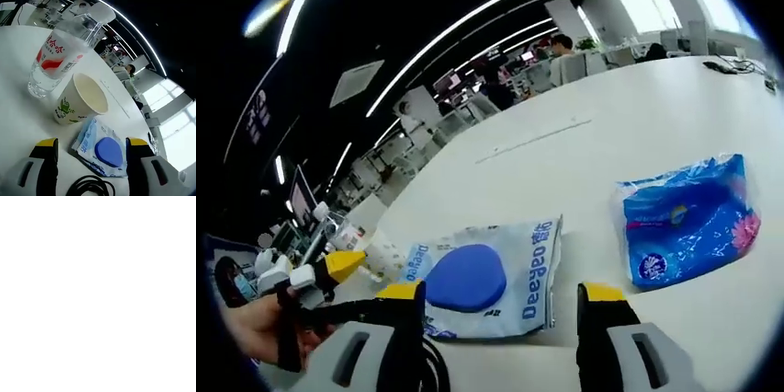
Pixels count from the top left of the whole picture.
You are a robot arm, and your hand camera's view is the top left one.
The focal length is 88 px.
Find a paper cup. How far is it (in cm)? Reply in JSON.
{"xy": [82, 99], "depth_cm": 10.2}
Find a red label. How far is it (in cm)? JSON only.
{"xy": [54, 56], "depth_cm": 8.6}
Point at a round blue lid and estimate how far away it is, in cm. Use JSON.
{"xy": [102, 149], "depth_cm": 17.8}
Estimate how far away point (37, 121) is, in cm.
12.3
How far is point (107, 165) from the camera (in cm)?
17.0
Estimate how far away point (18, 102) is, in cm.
10.9
